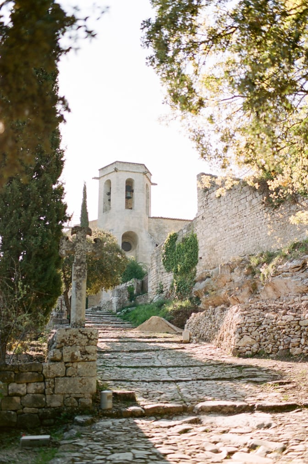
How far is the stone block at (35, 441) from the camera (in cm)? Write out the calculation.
Edges: (20, 441), (50, 440)
True size ≈ 34.9 cm
Size in the image = sqrt((50 - 20)^2 + (441 - 440)^2) = 30 px
Focal length ≈ 400 px
Depth = focal length * true size / size in the image = 400 * 34.9 / 30 = 465.3 cm
